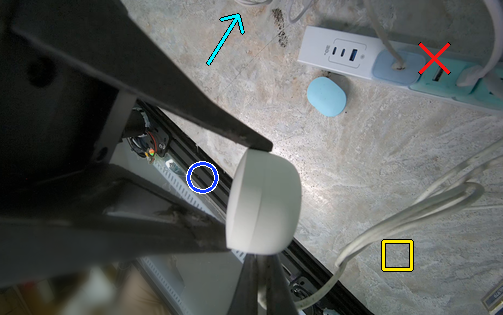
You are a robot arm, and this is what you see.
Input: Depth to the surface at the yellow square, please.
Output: 282 mm from the camera.
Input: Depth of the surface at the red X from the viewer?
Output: I'd say 163 mm.
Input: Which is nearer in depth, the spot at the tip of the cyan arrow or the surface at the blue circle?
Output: That's the spot at the tip of the cyan arrow.
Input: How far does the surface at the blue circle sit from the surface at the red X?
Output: Around 425 mm.
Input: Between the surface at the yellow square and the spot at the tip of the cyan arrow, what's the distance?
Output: About 453 mm.
